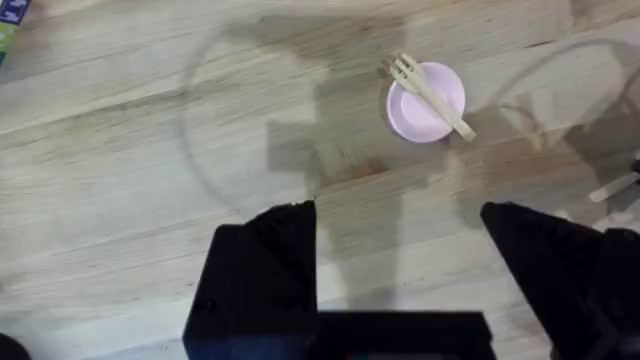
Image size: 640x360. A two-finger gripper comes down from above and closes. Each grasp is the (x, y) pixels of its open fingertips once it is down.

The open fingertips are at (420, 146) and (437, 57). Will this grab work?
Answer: Yes

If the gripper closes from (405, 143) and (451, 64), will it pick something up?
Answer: Yes

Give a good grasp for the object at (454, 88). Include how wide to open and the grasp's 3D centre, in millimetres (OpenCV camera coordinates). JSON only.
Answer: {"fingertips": [[421, 146], [436, 57]], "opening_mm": 90, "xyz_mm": [115, -83, 374]}

